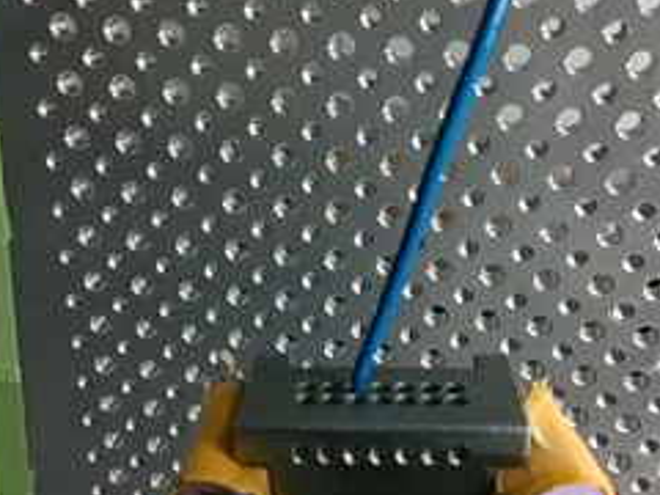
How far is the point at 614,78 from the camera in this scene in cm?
27.6

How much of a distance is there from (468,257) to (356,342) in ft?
0.195

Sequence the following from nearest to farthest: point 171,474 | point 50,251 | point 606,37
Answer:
point 606,37
point 50,251
point 171,474

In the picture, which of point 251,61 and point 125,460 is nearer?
point 251,61

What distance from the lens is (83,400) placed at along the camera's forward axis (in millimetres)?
371

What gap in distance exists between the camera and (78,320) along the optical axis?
1.160 feet

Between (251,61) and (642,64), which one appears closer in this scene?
(642,64)

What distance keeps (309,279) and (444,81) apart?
0.310 feet

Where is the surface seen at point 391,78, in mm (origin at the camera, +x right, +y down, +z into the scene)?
(22, -58, 290)

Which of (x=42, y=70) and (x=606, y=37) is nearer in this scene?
(x=606, y=37)

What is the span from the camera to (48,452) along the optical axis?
1.267ft

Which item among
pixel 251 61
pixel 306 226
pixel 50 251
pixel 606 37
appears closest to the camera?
pixel 606 37

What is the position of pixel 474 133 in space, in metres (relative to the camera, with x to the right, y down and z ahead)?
(0.051, -0.040, 0.292)

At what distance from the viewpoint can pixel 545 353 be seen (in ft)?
1.052

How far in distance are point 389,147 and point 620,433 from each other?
151 mm

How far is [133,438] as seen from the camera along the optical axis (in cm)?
37.4

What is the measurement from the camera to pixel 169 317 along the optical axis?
1.133 ft

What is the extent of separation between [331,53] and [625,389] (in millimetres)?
172

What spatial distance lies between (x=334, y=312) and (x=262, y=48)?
10.5cm

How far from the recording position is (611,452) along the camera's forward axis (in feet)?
1.095

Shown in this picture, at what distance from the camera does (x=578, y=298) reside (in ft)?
1.015

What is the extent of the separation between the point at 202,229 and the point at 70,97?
2.65 inches

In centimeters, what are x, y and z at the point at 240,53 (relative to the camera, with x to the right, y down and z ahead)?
(-3.1, -6.8, 29.6)
